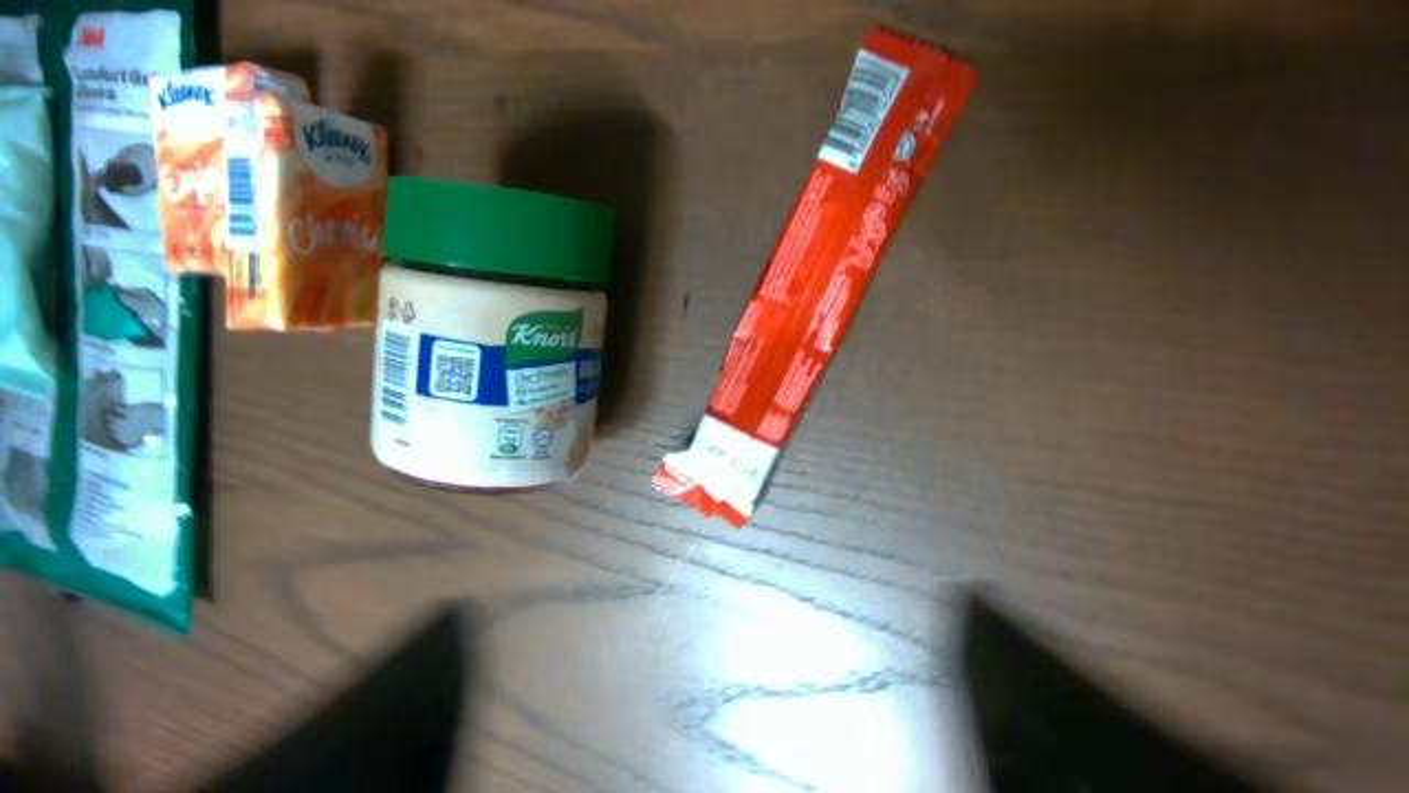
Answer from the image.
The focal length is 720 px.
Sliding the red packet at (x=912, y=84) toward the jar at (x=492, y=311)? Push it left or right, as the camera sees it? left
Taking x to grow rightward, would the offset dx = x_centre - x_object for the jar at (x=492, y=311) be positive or negative? positive
Reading the picture as a north-up map, is the jar at (x=492, y=311) further south than the red packet at (x=912, y=84)? yes
Trimming the picture strip by strip from its bottom, does the jar at (x=492, y=311) survive longer than the red packet at (x=912, y=84)? no
